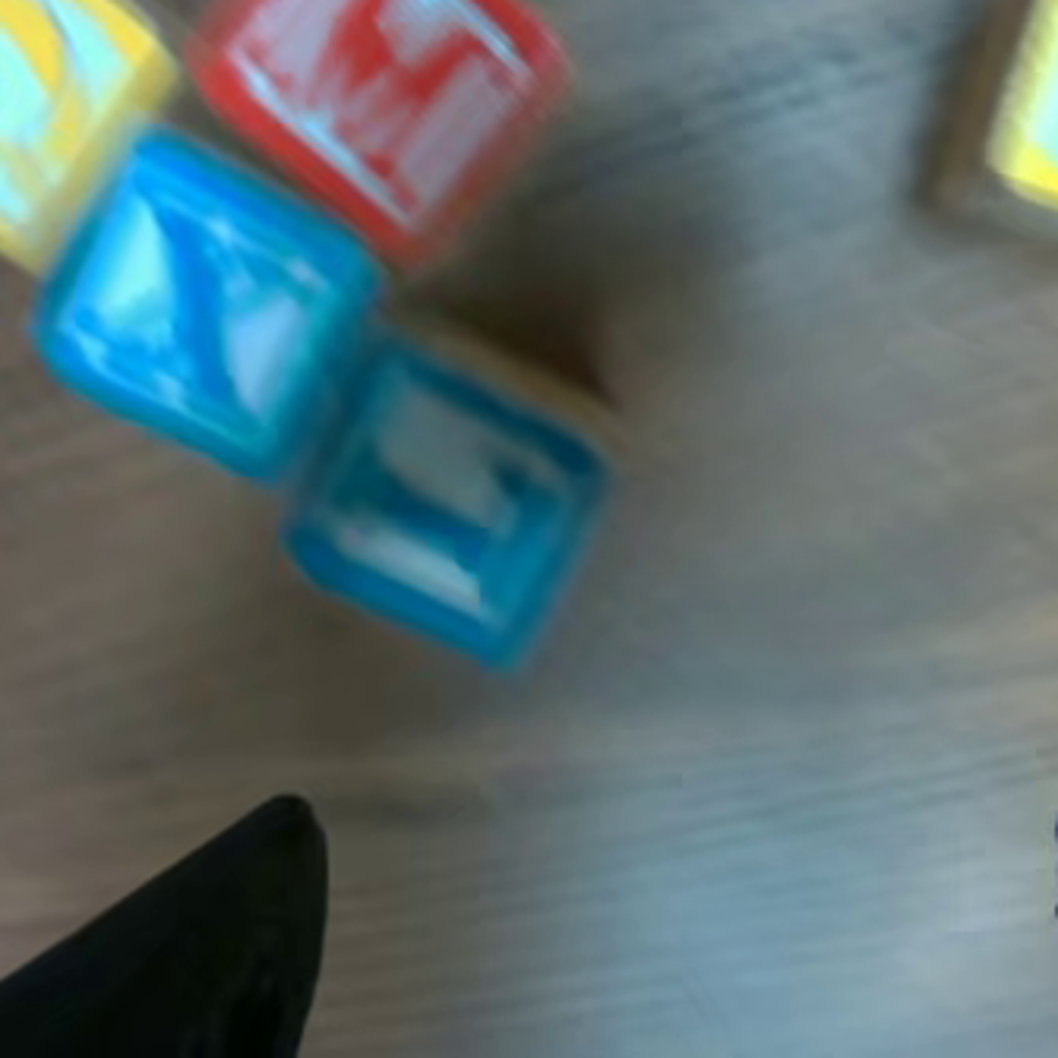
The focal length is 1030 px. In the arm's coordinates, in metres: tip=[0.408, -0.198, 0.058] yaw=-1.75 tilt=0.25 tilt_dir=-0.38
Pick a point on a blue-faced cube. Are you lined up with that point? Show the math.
Blue-faced cube: at (210, 295)
Going straight down, the gripper lands at: (658, 626)
Gap right in the picture ≈ -0.051 m
Gap up in the picture ≈ 0.050 m
Picture right, in the arm's axes = (cos(yaw), sin(yaw)) = (cos(-1.75), sin(-1.75)) = (-0.178, -0.984)
Picture up, in the arm's axes = (-sin(yaw), cos(yaw)) = (0.984, -0.178)
Move = gap right * picture right + gap up * picture up = -0.051 * (-0.178, -0.984) + 0.050 * (0.984, -0.178) = (0.058, 0.041) m
Goal = tip + move = (0.408, -0.198) + (0.058, 0.041) = (0.466, -0.157) m
Length of the move = sqrt(0.058^2 + 0.041^2) = 0.071 m
Lined up (within 0.02 m)? 0.071 >= 0.02, so no
